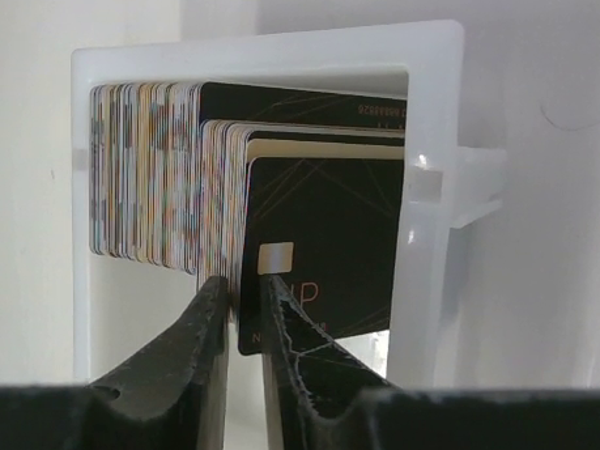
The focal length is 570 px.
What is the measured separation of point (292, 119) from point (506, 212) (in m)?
0.082

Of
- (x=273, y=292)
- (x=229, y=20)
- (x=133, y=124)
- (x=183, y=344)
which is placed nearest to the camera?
(x=183, y=344)

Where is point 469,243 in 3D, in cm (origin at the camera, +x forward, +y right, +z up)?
(20.0, 5.8, -0.7)

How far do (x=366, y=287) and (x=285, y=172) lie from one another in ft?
0.156

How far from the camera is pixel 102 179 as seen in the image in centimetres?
17.0

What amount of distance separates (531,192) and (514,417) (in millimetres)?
168

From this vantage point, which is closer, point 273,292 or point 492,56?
point 273,292

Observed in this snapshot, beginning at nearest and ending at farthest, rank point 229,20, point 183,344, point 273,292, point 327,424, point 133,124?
1. point 327,424
2. point 183,344
3. point 273,292
4. point 133,124
5. point 229,20

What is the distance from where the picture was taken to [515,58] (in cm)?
18.7

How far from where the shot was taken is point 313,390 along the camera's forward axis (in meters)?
0.076

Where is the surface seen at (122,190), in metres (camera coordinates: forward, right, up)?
(0.166, -0.053, 0.010)

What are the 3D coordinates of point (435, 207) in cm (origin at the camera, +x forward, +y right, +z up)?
(13.9, 3.2, 0.4)

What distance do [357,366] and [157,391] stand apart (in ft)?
0.102

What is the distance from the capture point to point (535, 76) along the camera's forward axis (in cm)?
18.5

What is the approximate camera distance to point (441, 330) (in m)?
0.207

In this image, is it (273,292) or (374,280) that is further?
(374,280)

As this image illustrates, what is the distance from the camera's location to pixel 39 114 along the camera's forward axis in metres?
0.298

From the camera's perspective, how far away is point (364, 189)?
0.159 m

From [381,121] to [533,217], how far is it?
6.0 centimetres

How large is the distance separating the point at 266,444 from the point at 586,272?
0.148 metres

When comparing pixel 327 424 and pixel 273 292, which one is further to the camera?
pixel 273 292

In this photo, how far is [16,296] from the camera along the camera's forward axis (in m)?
0.325

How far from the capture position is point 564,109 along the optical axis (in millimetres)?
182
